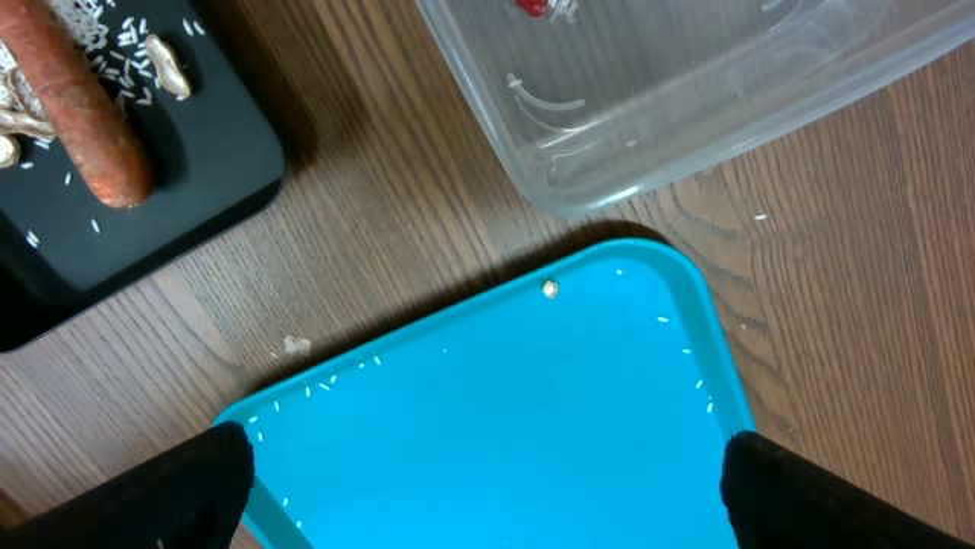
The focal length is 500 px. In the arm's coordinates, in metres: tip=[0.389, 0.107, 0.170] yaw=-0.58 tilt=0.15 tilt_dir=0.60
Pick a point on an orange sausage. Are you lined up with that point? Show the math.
Orange sausage: at (107, 151)
Where the gripper would land: (470, 235)
Offset right in the image ≈ -0.162 m
Offset up in the image ≈ 0.045 m
Image right, in the arm's axes = (cos(yaw), sin(yaw)) = (cos(-0.58), sin(-0.58)) = (0.836, -0.548)
Image up, in the arm's axes = (-sin(yaw), cos(yaw)) = (0.548, 0.836)
Move = offset right × image right + offset up × image up = -0.162 × (0.836, -0.548) + 0.045 × (0.548, 0.836) = (-0.111, 0.126) m
Goal = tip + move = (0.389, 0.107) + (-0.111, 0.126) = (0.278, 0.233) m
Distance to move = √((-0.111)² + 0.126²) = 0.168 m
Lined up (within 0.02 m)? 0.168 ≥ 0.02, so no
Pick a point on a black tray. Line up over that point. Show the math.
Black tray: at (207, 136)
Where the gripper would land: (470, 235)
Offset right in the image ≈ -0.128 m
Offset up in the image ≈ 0.050 m
Image right, in the arm's axes = (cos(yaw), sin(yaw)) = (cos(-0.58), sin(-0.58)) = (0.836, -0.548)
Image up, in the arm's axes = (-sin(yaw), cos(yaw)) = (0.548, 0.836)
Move = offset right × image right + offset up × image up = -0.128 × (0.836, -0.548) + 0.050 × (0.548, 0.836) = (-0.080, 0.112) m
Goal = tip + move = (0.389, 0.107) + (-0.080, 0.112) = (0.309, 0.219) m
Distance to move = √((-0.080)² + 0.112²) = 0.138 m
Lined up already (within 0.02 m)? 0.138 ≥ 0.02, so no
